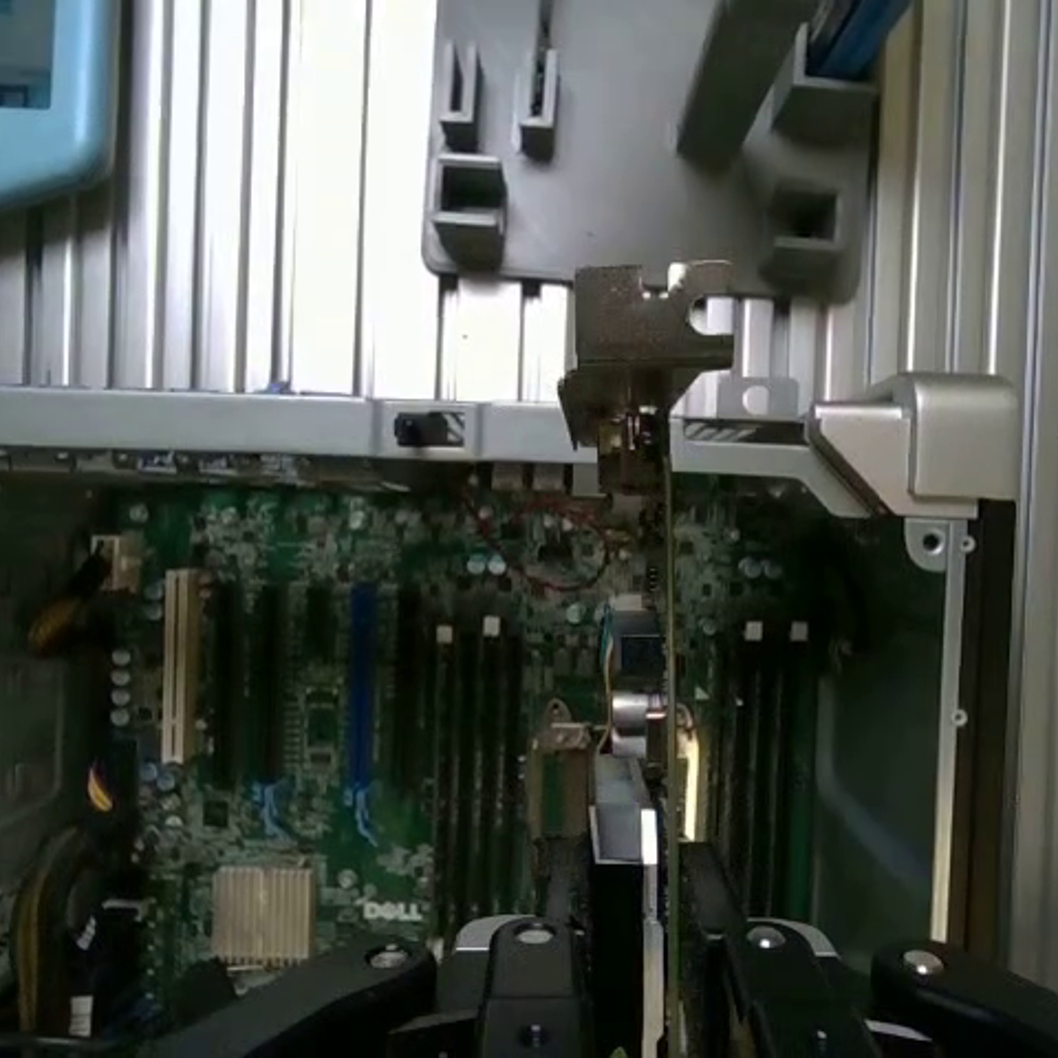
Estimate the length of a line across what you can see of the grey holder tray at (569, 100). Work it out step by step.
Physical size ≈ 20.6 cm
Edge pixels: (432, 125), (870, 154)
Size in the image = sqrt((870 - 432)^2 + (154 - 125)^2) = 439 px
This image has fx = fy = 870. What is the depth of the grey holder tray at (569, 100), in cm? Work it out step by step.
Depth = focal length * physical size / size in the image = 870 * 20.6 / 439 = 40.8 cm
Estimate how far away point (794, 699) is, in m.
0.395
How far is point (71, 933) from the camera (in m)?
0.368
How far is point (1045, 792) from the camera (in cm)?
42.2
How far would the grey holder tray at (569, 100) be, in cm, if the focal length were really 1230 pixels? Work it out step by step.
Depth = focal length * physical size / size in the image = 1230 * 20.6 / 439 = 57.7 cm
